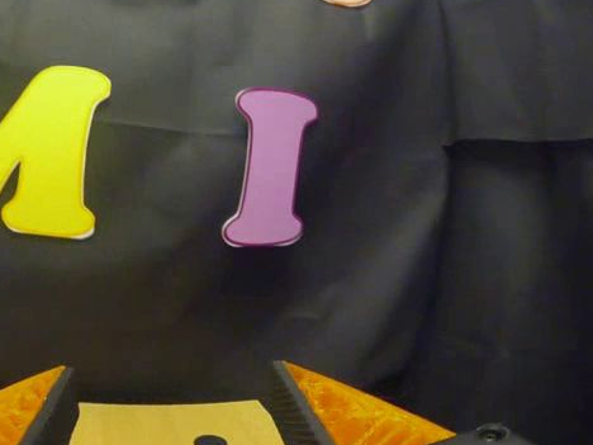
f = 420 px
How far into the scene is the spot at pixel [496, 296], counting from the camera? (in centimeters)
70.4 cm

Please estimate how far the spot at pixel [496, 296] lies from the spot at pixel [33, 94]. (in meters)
0.921 m

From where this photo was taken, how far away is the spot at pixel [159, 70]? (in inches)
24.8 in

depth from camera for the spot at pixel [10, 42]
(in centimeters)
49.8 cm

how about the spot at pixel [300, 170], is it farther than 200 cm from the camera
No

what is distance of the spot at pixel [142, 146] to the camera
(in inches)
24.4 in

